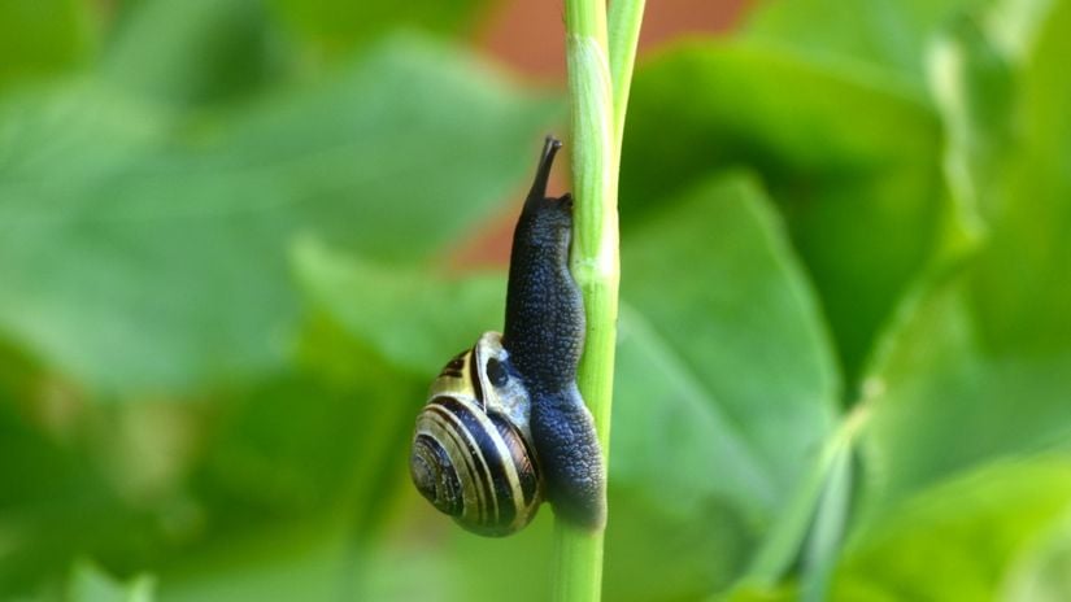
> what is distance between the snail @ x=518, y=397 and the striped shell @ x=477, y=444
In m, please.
0.006 m
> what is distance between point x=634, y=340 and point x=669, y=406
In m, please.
0.009 m
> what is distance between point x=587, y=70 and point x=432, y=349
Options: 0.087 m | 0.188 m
0.087 m
